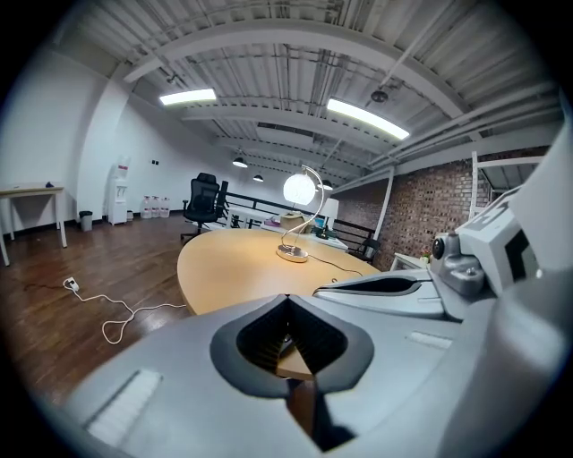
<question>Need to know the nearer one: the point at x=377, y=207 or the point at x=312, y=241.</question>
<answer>the point at x=312, y=241</answer>
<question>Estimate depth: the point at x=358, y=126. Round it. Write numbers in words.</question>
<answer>seven feet</answer>
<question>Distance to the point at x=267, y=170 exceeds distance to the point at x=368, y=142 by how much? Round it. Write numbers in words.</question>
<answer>nine feet</answer>
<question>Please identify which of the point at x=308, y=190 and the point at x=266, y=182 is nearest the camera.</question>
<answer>the point at x=308, y=190</answer>
